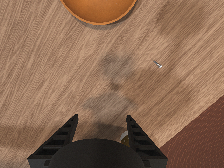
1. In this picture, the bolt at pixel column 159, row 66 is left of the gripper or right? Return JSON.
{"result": "right"}
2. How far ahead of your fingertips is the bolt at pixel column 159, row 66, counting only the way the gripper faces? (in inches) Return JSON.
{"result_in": 4.7}
